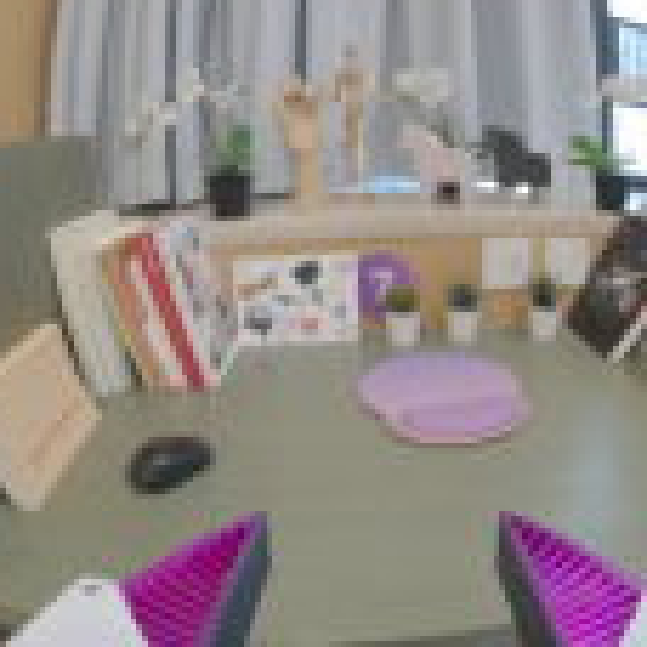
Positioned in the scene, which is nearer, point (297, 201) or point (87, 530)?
point (87, 530)

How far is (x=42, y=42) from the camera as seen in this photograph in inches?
37.05

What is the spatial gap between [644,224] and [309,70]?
79.4cm

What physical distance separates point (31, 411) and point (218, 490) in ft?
0.854

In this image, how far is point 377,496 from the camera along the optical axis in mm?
495

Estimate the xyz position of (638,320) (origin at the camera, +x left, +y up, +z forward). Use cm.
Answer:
(-49.8, 0.6, 67.7)

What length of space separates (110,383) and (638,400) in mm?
802

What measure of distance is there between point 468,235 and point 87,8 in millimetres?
1063

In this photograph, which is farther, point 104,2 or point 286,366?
point 104,2

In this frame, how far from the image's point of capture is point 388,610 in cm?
35.8

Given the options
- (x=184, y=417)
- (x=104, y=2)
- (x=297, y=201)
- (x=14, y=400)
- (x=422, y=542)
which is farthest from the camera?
(x=104, y=2)

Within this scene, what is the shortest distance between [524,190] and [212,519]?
0.813 metres

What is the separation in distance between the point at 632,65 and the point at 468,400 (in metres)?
1.221

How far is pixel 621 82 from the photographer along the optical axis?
0.687 meters

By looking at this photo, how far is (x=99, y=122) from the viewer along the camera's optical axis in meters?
1.067

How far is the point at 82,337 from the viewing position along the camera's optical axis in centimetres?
69.6

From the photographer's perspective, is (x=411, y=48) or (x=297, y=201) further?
(x=411, y=48)

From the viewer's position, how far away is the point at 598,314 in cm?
77.4

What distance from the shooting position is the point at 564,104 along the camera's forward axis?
42.60 inches

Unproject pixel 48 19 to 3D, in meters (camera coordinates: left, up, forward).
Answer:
(0.736, 0.772, 0.938)

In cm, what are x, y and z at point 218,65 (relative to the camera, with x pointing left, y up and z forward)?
(27.2, 63.1, 108.7)

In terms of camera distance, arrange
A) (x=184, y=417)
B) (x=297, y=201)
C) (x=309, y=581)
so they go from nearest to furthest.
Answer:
(x=309, y=581), (x=184, y=417), (x=297, y=201)

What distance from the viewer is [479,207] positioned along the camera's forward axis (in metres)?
0.853
